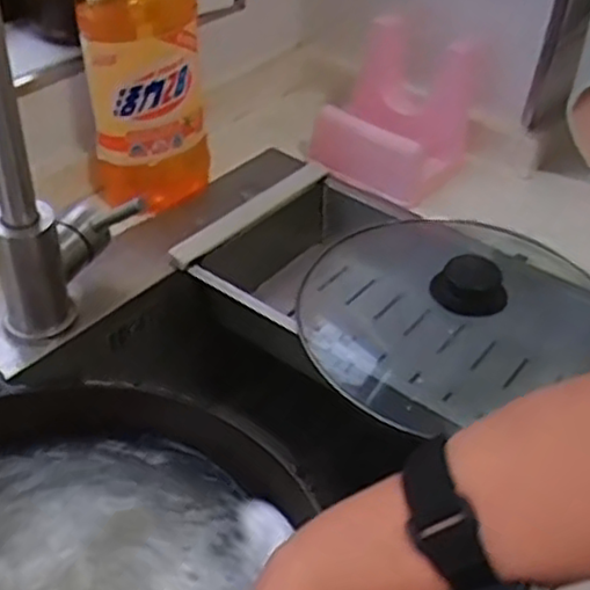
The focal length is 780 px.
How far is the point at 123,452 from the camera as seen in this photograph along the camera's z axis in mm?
539

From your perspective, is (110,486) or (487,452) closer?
(487,452)

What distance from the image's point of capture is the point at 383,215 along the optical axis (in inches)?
29.55

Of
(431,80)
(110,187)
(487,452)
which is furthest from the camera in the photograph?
(431,80)

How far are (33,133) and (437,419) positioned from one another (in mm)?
440

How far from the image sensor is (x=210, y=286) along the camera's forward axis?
645 millimetres

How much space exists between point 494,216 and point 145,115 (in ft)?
1.07

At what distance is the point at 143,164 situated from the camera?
0.68 m

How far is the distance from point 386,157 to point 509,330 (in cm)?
20.5

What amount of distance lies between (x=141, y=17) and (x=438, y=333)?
1.201ft

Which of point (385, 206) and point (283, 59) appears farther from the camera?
point (283, 59)

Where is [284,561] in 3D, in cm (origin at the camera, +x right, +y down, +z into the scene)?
(-0.4, 11.4, 33.1)

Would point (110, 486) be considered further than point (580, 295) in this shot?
No

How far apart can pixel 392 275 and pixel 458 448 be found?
0.40 metres

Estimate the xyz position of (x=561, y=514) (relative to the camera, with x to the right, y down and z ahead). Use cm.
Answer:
(10.7, 8.8, 30.8)

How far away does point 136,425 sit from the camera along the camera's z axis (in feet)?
1.78

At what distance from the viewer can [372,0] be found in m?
0.88

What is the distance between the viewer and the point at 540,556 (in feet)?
1.01

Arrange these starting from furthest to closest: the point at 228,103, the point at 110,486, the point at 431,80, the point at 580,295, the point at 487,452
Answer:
the point at 228,103
the point at 431,80
the point at 580,295
the point at 110,486
the point at 487,452

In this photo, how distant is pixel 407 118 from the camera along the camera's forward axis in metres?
0.80

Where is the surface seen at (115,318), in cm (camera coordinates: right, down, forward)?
(-14.4, 1.9, 62.6)

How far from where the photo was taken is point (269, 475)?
50.5 cm

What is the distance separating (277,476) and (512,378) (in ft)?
0.82
